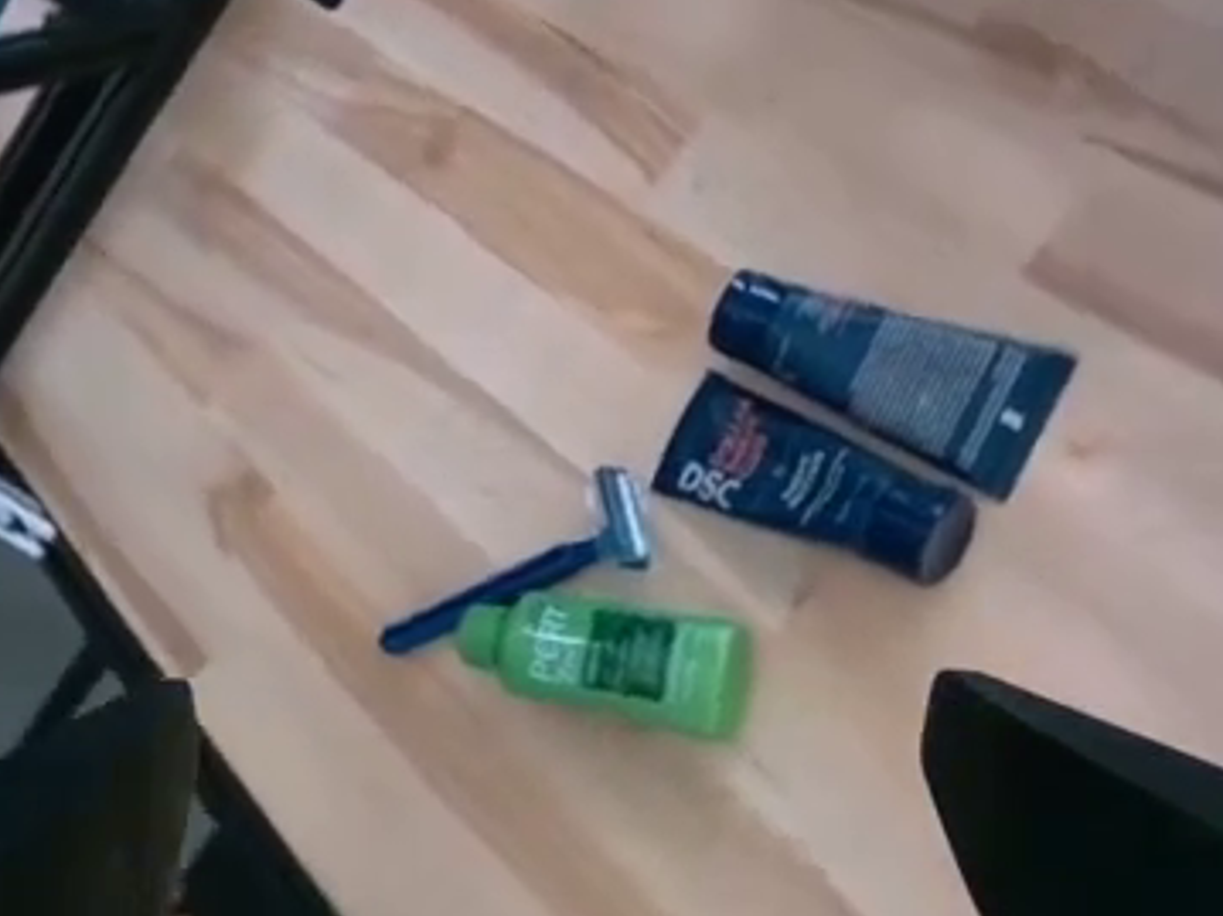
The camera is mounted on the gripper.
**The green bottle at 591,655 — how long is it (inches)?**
3.9 in.

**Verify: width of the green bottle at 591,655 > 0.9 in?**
Yes.

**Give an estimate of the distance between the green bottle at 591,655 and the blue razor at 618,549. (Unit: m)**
0.037 m.

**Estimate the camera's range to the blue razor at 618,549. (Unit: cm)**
36.7 cm.

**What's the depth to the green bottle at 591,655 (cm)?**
35.4 cm.

